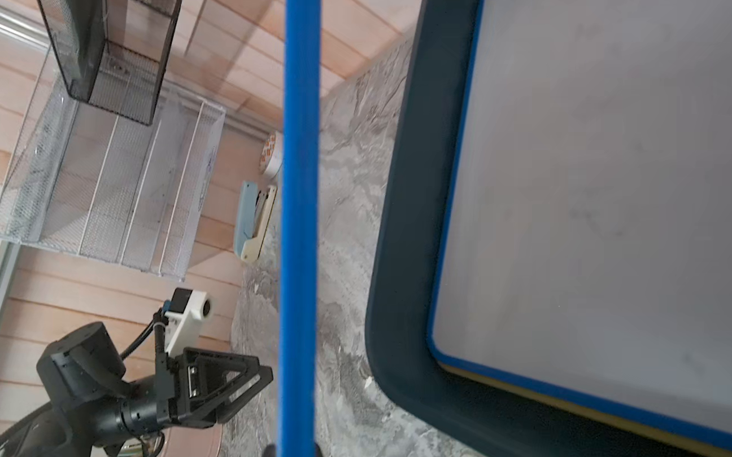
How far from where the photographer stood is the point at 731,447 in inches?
7.11

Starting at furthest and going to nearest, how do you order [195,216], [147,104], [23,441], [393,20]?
[195,216] > [147,104] > [393,20] > [23,441]

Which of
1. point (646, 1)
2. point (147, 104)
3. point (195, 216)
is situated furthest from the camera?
point (195, 216)

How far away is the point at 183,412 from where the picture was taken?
347 millimetres

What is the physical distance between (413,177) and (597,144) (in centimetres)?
11.1

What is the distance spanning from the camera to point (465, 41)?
346 millimetres

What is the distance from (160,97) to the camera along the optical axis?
666mm

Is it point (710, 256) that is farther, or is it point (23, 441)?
point (23, 441)

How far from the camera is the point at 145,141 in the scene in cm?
65.3

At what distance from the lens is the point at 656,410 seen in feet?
0.672

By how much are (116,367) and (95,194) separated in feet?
1.256

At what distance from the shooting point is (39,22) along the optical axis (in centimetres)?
61.0

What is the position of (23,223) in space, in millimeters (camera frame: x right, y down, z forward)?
(-554, -9, 521)

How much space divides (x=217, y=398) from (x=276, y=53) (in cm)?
51.1

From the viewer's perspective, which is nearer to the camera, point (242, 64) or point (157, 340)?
point (157, 340)

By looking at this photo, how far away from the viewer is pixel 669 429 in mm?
196

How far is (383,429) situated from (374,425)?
1.2 centimetres

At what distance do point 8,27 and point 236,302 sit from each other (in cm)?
64.3

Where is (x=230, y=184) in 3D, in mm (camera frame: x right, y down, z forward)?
(-306, -92, 807)

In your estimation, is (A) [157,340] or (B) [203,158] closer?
(A) [157,340]

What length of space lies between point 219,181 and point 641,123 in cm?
72.6

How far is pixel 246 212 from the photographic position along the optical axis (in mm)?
730

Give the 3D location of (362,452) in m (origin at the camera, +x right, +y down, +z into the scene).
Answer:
(-0.005, 0.199, 0.354)
